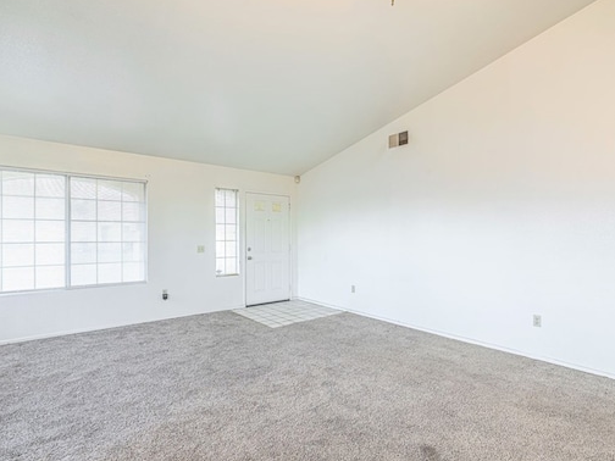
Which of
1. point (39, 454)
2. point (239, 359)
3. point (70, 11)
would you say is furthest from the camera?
point (239, 359)

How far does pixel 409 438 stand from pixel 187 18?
11.1 feet

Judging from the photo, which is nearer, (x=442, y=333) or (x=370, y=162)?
(x=442, y=333)

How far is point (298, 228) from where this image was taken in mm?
6611

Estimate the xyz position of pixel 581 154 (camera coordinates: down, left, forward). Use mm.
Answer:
(-715, -2572, 2892)

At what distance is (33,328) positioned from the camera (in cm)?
432

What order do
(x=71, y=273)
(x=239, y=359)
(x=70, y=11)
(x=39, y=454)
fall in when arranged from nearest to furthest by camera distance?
(x=39, y=454) < (x=70, y=11) < (x=239, y=359) < (x=71, y=273)

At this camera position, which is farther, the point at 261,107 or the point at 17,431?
the point at 261,107

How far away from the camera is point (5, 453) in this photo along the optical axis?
6.85 ft

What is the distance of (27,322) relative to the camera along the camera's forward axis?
4.28 meters

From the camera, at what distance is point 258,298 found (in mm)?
6111

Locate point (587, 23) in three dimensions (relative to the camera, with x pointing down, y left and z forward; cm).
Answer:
(-190, -257, 285)

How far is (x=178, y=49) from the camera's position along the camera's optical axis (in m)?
3.03

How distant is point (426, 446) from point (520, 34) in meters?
3.74

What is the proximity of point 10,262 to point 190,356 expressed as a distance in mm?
2509

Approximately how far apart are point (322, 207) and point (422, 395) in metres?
3.93

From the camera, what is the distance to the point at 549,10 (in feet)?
9.43

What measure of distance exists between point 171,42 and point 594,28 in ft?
12.2

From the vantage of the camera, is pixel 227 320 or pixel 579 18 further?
pixel 227 320

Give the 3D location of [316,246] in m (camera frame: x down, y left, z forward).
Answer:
(0.31, -0.21, 6.16)

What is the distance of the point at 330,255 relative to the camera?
19.2 feet

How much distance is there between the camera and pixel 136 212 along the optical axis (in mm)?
5086

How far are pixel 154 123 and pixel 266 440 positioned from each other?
3681mm
